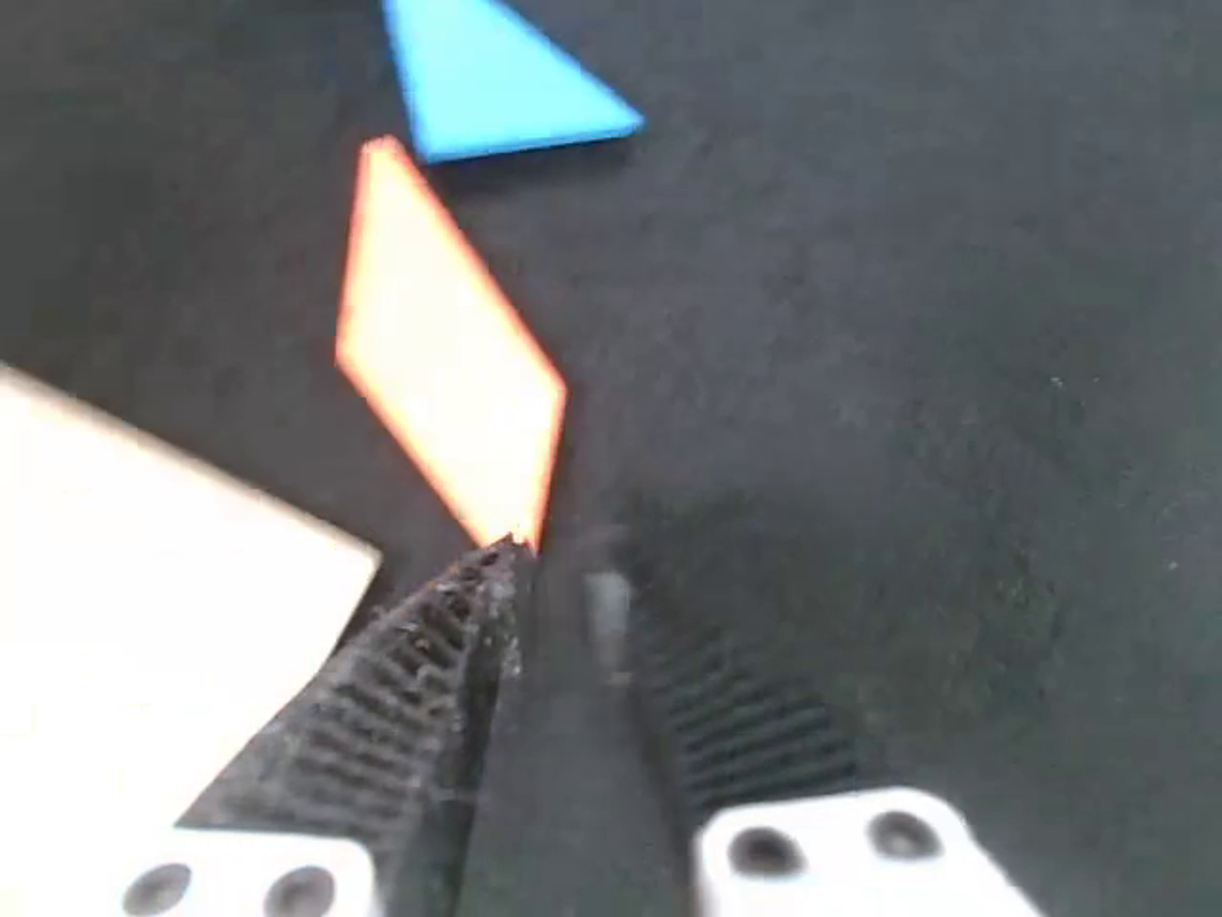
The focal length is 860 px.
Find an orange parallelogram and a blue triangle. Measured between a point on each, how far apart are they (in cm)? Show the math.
Orange parallelogram: pixel (447, 363), depth ~ 14.9 cm
Blue triangle: pixel (491, 79), depth ~ 14.1 cm
Gap in the image plane ~ 4.6 cm
Depth gap = 14.9 - 14.1 = 0.8 cm
Straight-line distance = sqrt(gap in the image plane**2 + depth gap**2) = sqrt(4.6**2 + 0.8**2) = 4.7 cm
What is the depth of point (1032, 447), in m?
0.174
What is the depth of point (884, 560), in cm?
17.1
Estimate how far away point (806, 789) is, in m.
0.084
